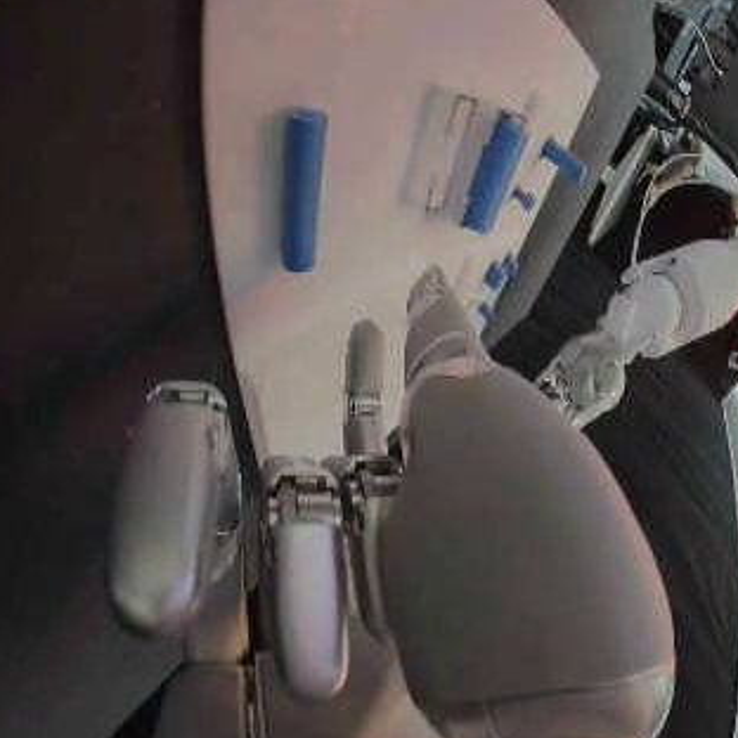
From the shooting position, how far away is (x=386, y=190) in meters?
0.160

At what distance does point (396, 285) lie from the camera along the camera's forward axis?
0.218 meters

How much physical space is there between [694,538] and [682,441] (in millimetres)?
498

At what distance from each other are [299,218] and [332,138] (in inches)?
1.30

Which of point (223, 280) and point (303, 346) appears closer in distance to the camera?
point (223, 280)

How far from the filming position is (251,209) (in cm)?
11.5

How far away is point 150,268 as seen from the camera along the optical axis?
0.323 ft

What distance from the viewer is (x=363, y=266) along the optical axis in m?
0.182

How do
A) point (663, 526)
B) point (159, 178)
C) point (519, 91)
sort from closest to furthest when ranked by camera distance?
point (159, 178) < point (519, 91) < point (663, 526)

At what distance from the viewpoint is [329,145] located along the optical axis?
0.400 ft

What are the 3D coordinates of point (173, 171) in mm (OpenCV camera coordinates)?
(-63, -51, 88)

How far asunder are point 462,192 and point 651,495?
148.8cm

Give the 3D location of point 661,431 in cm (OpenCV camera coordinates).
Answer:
(149.9, 21.4, 119.7)

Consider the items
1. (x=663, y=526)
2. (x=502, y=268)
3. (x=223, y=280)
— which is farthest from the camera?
(x=663, y=526)

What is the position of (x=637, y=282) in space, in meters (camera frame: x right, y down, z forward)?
(0.350, -0.106, 0.329)

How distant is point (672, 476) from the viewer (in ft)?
3.446

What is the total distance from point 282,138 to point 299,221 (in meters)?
0.026

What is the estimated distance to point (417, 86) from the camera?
0.427 feet

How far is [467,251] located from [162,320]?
23.6cm

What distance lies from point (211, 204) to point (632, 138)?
69.02 inches

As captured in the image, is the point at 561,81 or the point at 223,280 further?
the point at 561,81

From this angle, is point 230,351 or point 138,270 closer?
point 138,270

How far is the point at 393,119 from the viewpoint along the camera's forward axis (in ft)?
0.441
